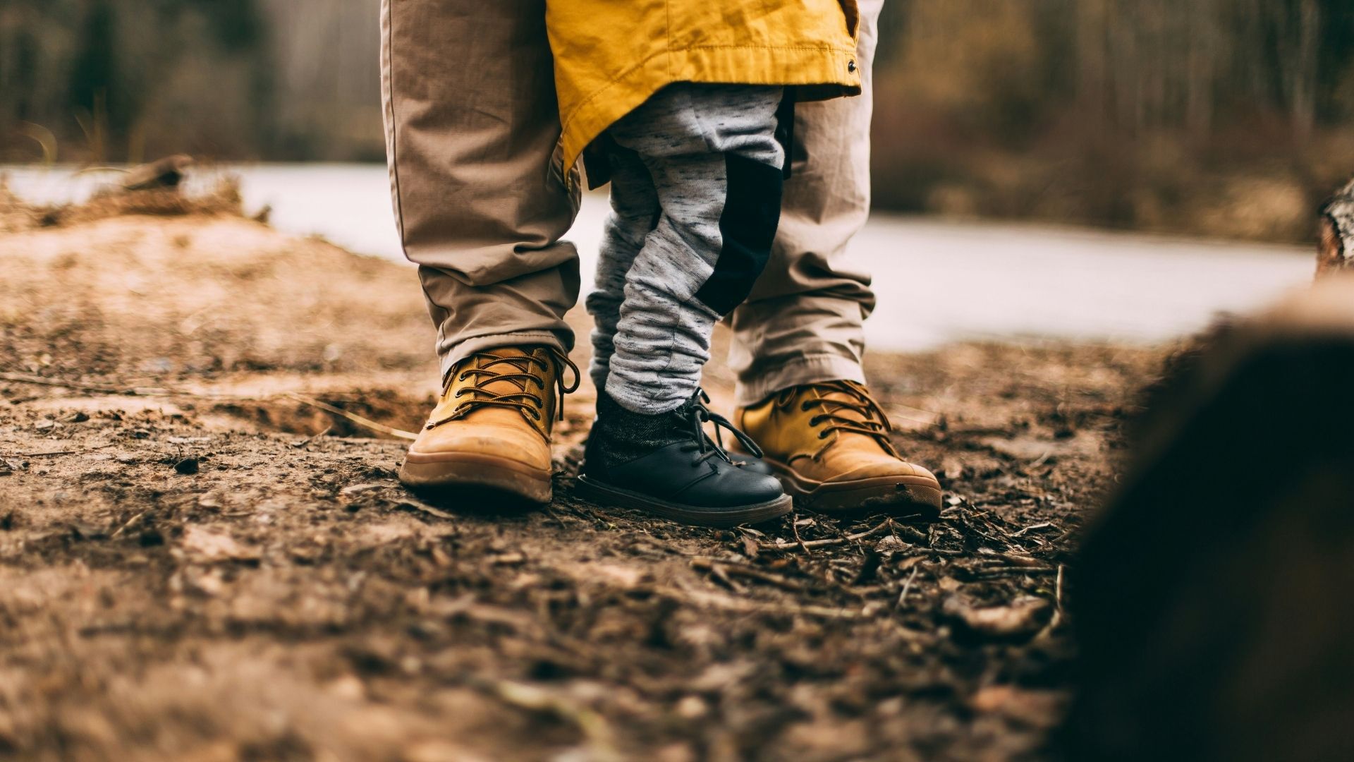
width of the tan leather boot at (x=837, y=451) = 10.3 centimeters
the black child shoe at (x=675, y=468) long side = 15.4 centimeters
the black shoe sole at (x=680, y=509) longest dimension = 15.4 centimeters
straight-line distance the black knee patch on pants at (x=744, y=232) to the black child shoe at (x=675, y=468) = 17.5 centimeters
